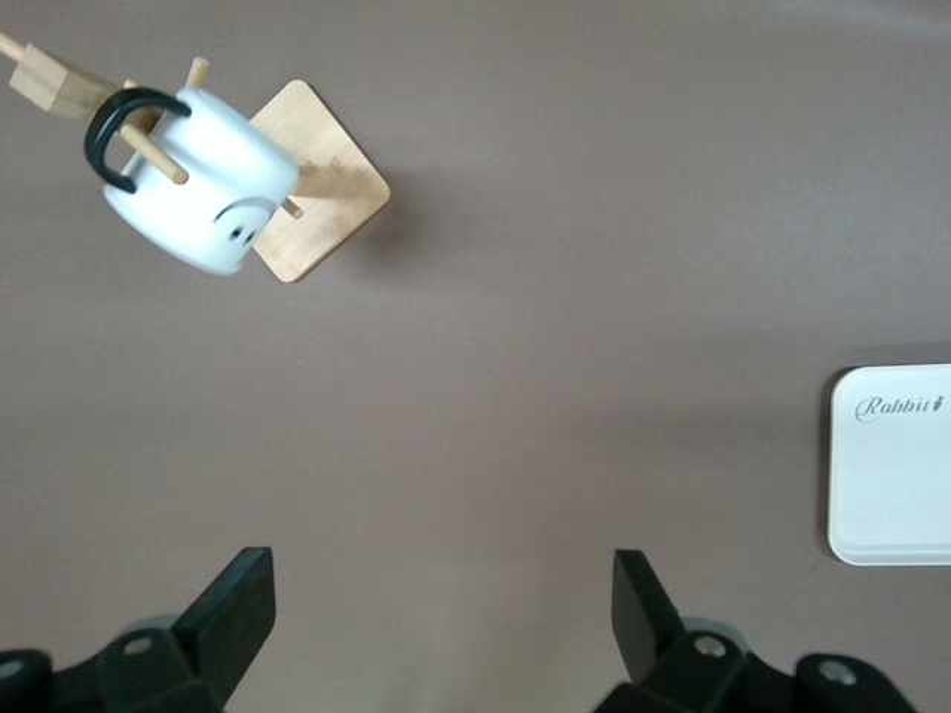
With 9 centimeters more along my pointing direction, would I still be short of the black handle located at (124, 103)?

Yes

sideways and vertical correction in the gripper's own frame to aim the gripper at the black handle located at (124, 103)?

Left 18.7 centimeters and up 19.2 centimeters

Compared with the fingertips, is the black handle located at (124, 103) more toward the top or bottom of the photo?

Top

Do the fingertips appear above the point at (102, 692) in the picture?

Yes

